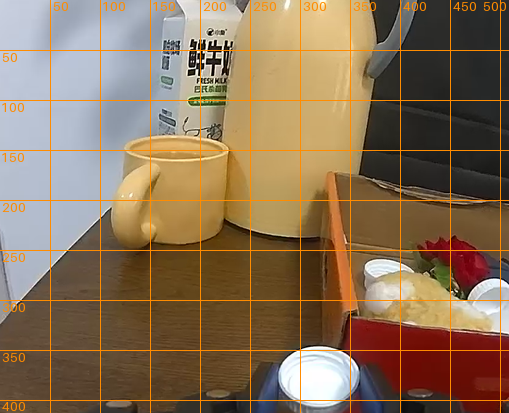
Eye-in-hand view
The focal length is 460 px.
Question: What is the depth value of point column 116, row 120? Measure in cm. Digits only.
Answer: 68.2

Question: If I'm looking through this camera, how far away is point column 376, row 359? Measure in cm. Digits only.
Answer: 18.1

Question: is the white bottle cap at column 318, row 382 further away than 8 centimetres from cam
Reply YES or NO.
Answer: YES

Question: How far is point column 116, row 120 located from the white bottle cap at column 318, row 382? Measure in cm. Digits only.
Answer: 62.3

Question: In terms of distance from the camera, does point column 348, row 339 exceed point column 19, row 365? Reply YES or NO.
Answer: NO

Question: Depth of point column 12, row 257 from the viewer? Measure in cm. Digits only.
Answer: 78.9

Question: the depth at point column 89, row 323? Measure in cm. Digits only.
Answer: 27.8

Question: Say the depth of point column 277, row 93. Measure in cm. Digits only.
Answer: 38.6

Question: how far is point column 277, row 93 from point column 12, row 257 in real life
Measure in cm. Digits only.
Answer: 65.8

